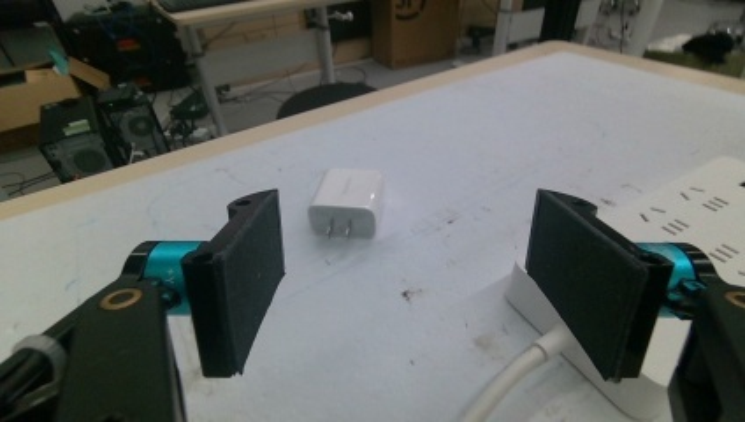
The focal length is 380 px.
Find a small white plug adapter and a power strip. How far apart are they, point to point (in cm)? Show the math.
Small white plug adapter: at (345, 208), depth ≈ 25.5 cm
Power strip: at (691, 211), depth ≈ 23.4 cm
Difference across the image ≈ 21.5 cm
Depth difference = 25.5 − 23.4 = 2.1 cm
Straight-line distance = √(difference across the image² + depth difference²) = √(21.5² + 2.1²) = 21.6 cm
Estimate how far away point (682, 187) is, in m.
0.25
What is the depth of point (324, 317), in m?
0.22
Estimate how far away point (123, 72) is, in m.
2.17
